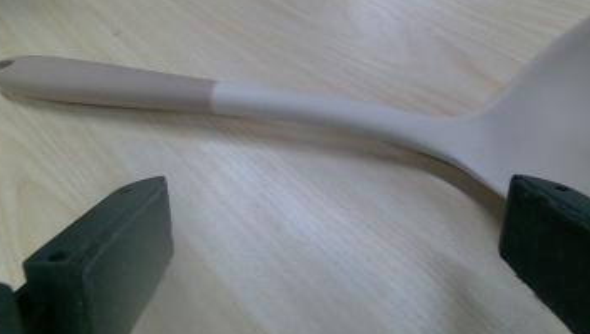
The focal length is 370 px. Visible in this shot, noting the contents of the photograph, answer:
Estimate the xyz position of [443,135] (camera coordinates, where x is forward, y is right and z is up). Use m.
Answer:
(0.144, 0.059, 0.013)

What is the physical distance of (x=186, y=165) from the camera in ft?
0.511

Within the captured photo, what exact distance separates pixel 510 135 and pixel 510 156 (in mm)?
13

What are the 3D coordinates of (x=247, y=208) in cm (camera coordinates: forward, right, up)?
(14.2, -1.8, -1.6)

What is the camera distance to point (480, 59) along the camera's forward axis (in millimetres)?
168

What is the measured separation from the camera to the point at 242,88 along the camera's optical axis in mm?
157

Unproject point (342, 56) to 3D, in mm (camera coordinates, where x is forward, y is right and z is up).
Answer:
(180, 24, 55)

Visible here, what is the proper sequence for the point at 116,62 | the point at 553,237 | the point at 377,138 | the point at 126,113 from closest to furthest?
the point at 553,237
the point at 377,138
the point at 126,113
the point at 116,62

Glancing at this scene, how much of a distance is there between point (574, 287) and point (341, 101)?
0.341 ft

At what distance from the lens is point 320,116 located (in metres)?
0.148

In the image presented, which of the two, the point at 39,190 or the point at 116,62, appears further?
the point at 116,62

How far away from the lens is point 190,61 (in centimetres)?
19.1

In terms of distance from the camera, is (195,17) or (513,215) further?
(195,17)

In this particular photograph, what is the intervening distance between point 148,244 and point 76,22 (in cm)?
20.2

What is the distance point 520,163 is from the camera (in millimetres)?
124

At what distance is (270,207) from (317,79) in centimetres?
6.9

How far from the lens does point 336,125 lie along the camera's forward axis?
5.84 inches

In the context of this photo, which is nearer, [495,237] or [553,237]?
[553,237]

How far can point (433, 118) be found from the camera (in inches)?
5.93

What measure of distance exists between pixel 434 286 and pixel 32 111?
20.2 cm

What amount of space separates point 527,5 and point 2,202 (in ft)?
0.870

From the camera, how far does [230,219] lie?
140 millimetres

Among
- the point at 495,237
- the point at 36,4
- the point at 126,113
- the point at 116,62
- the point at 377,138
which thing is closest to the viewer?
the point at 495,237
